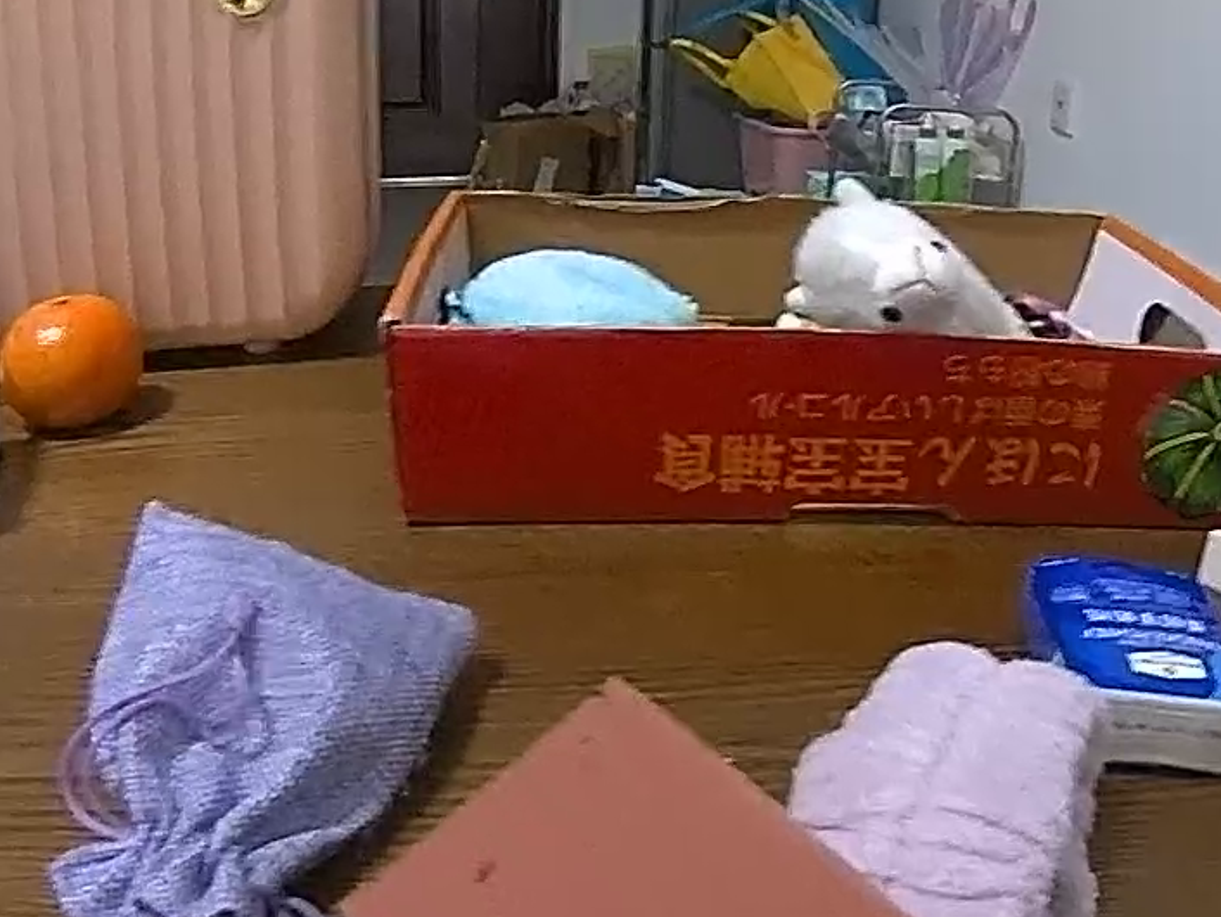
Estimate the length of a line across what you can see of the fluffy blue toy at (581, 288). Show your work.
Physical size ≈ 7.7 cm
Opposite edges: (462, 288), (673, 288)
Size in pixels = 673 − 462 = 211 px
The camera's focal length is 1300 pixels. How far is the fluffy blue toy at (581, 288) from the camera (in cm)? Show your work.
Depth = focal length × physical size / size in pixels = 1300 × 7.7 / 211 = 47.4 cm
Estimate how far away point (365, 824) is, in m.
0.279
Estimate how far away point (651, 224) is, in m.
0.594
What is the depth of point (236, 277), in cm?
54.1
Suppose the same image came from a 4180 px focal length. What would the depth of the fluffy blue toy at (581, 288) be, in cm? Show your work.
Depth = focal length × physical size / size in pixels = 4180 × 7.7 / 211 = 152.5 cm
